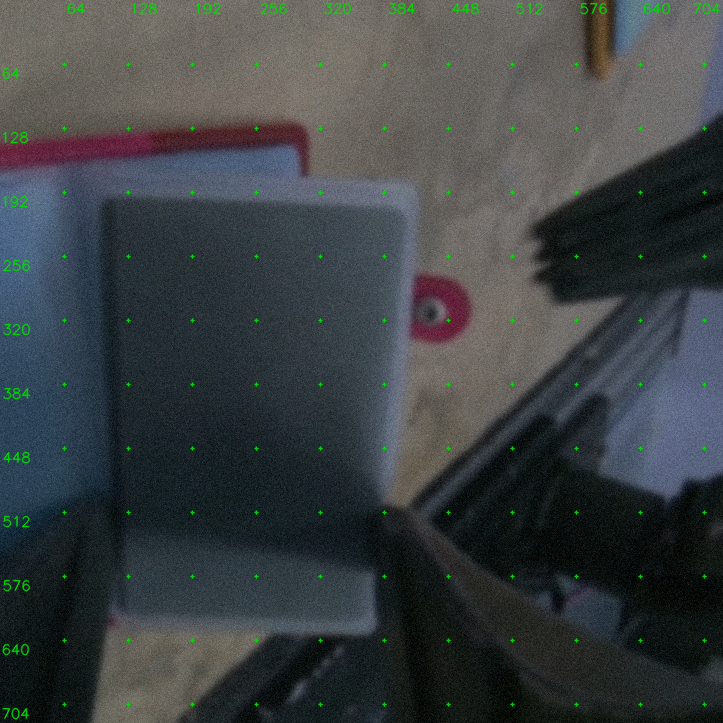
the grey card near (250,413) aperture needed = 2.1 in
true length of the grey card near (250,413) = 3.4 in
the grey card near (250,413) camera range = 5.4 in
